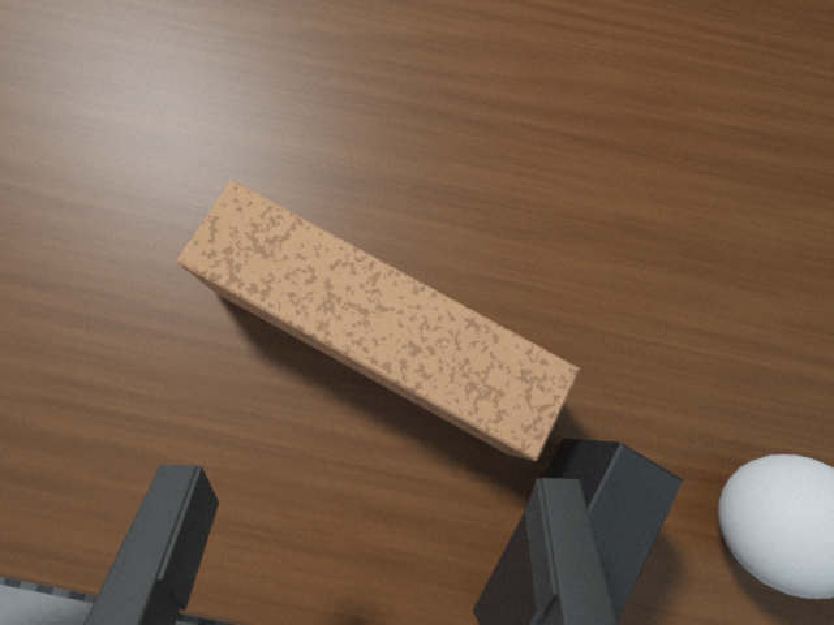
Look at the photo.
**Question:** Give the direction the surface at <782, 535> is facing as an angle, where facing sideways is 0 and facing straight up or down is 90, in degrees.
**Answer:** Roughly 42 deg

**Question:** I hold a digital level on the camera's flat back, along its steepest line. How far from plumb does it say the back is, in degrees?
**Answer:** Roughly 78 deg

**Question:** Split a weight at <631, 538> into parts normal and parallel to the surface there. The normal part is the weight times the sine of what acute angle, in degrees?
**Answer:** Roughly 90 deg

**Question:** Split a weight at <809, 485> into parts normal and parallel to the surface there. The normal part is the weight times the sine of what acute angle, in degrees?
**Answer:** Roughly 47 deg

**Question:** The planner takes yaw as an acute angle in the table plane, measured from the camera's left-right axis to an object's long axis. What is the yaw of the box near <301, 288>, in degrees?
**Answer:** Roughly 28 deg

